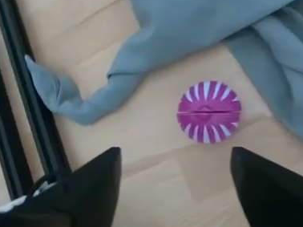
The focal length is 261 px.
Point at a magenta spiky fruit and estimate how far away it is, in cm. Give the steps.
Pixel: (209, 111)
Edges: (177, 111), (240, 111)
Size in pixels = 240 − 177 = 63 px
Real size ≈ 5.2 cm
Distance from the camera = focal length × real size ÷ size in pixels = 261 × 5.2 ÷ 63 = 21.5 cm
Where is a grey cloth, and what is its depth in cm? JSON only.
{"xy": [248, 25], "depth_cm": 22.2}
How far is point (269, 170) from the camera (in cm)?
8.1
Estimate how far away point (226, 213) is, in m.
0.24
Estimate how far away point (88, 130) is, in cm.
28.9
